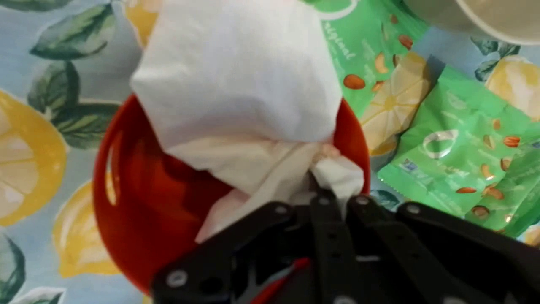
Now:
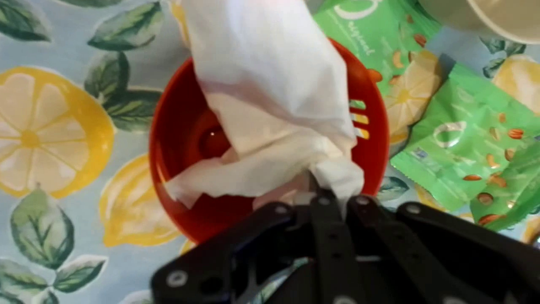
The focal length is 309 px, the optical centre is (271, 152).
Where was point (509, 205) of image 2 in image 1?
[507, 219]
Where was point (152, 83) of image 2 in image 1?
[107, 95]
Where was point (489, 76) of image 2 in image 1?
[482, 79]
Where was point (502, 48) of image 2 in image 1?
[495, 49]
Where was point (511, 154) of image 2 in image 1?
[507, 163]
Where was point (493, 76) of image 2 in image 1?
[486, 79]
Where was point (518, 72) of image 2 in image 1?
[512, 74]
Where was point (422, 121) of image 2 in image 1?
[410, 130]
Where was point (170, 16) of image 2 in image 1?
[123, 20]
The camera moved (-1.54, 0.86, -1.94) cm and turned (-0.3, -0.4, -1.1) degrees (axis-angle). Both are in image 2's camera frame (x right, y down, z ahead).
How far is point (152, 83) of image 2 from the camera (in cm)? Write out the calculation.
Match in image 1: (107, 95)
Lens distortion: small
Without the rotation = (107, 95) rotated by (0.3, 0.4, 1.1) degrees = (111, 90)
Disparity in x = 111 - 152 = -41 px
Pixels from centre = 111 - 271 = -160 px
Depth = (focal length * move right - pixels from centre * move ahead) / disparity = (309 * (-1.54) - (-160) * (-1.94)) / (-41) = (-475.86 - 310.4) / (-41) = -786.26 / (-41) = 19.2 cm
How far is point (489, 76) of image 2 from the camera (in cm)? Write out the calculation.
Match in image 1: (482, 79)
Lens distortion: small
Without the rotation = (482, 79) rotated by (0.3, 0.4, 1.1) degrees = (487, 81)
Disparity in y = 81 - 76 = 5 px, too small to triangulate
Depth by eye: about 25.9 cm
